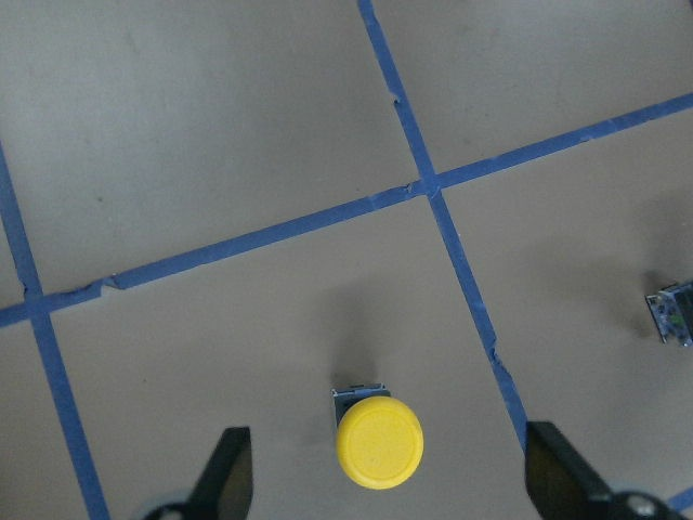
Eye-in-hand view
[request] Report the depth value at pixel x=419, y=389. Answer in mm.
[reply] Roughly 297 mm.
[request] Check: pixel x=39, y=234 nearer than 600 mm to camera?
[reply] Yes.
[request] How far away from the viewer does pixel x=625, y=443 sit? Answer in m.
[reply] About 0.307 m.
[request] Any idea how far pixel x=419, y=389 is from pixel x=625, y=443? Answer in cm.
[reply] 13.3 cm or so.
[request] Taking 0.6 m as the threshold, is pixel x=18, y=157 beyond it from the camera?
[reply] No.
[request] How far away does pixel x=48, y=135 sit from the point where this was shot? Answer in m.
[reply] About 0.295 m.
